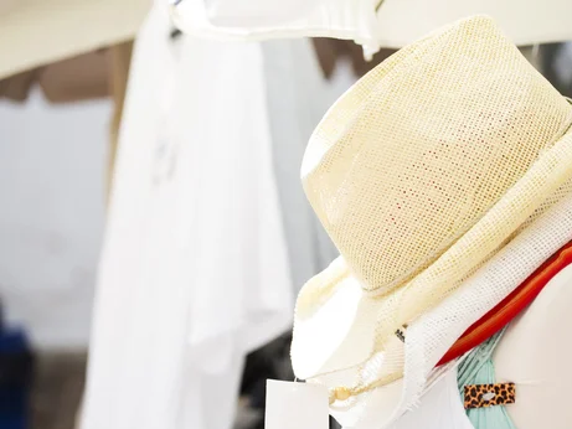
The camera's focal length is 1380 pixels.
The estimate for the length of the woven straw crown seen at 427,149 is 188mm.
